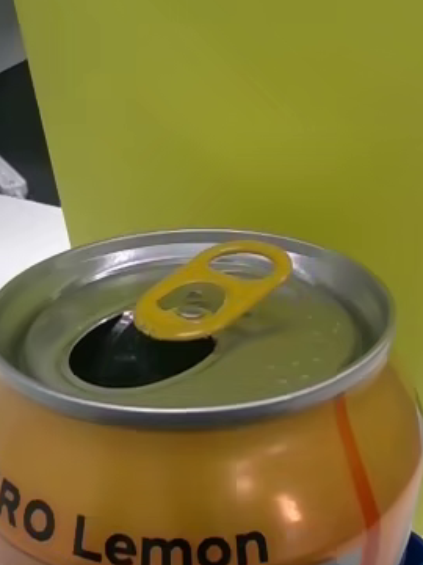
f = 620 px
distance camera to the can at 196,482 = 7 cm
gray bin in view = no
